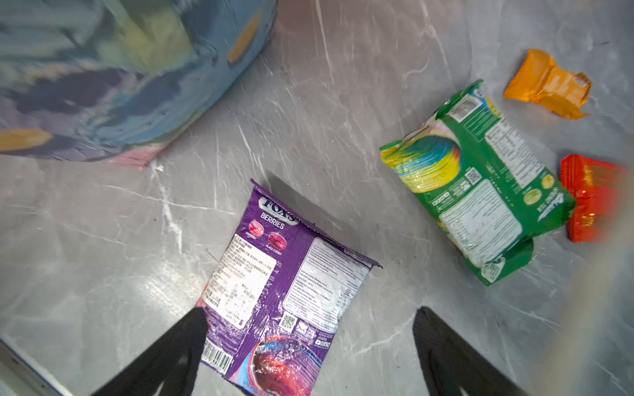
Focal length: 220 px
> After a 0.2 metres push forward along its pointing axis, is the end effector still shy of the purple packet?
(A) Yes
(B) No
(B) No
